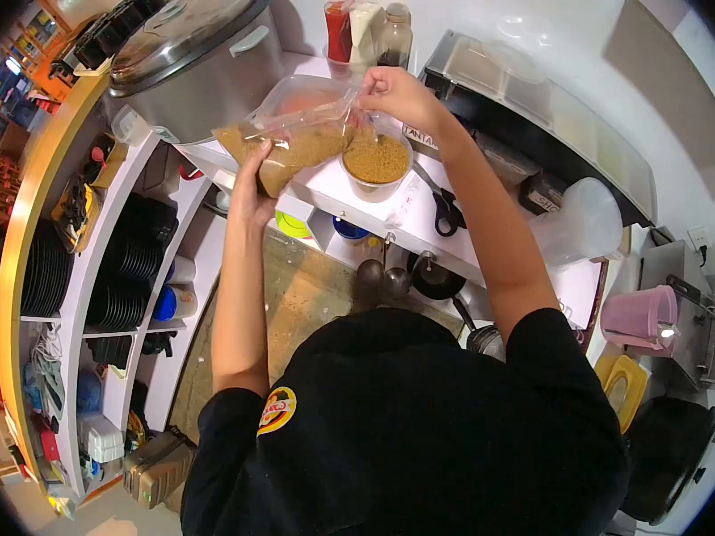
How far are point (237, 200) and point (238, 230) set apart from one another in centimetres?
4.1

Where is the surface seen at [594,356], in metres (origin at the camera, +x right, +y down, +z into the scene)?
(0.515, 0.195, 0.406)

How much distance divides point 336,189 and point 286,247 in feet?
3.023

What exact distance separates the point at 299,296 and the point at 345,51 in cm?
110.2

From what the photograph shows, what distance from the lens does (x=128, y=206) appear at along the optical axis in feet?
2.018

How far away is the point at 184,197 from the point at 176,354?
31.78 inches

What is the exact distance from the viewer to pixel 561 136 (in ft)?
0.914

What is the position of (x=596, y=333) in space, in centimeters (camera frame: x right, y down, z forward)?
(51.7, 14.4, 41.1)

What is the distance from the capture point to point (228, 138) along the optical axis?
0.299 m

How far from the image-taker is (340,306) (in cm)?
133.1

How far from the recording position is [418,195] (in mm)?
484

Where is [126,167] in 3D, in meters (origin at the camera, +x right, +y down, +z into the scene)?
(-0.667, -0.286, 0.541)

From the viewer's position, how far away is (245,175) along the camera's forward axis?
310 millimetres

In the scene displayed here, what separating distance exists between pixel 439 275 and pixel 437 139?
1.071m

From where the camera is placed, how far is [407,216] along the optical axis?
0.479m

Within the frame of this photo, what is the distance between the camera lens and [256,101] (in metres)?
0.474

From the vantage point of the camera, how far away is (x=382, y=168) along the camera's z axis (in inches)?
15.43

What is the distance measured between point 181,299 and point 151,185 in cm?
53.7
